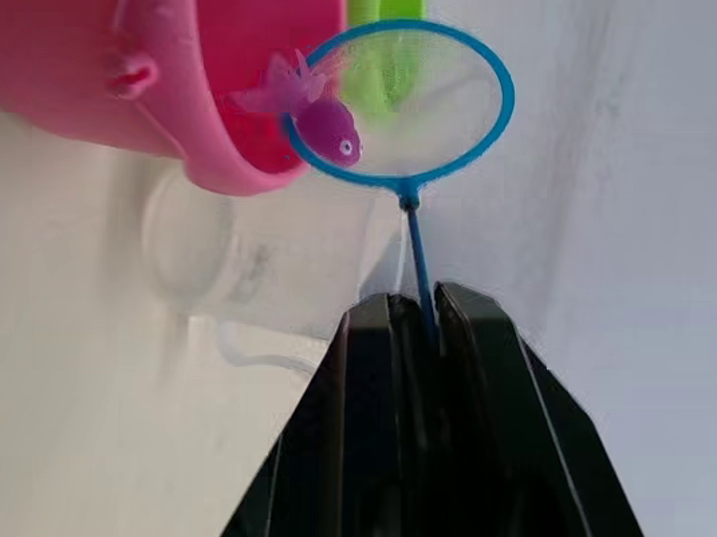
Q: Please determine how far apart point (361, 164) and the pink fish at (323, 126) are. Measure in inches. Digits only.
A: 0.9
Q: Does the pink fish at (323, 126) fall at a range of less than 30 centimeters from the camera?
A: Yep.
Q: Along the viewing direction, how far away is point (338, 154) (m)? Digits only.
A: 0.161
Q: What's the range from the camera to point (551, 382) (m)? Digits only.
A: 0.067
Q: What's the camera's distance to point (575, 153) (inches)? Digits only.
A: 25.6
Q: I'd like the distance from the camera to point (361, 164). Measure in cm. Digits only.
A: 15.7
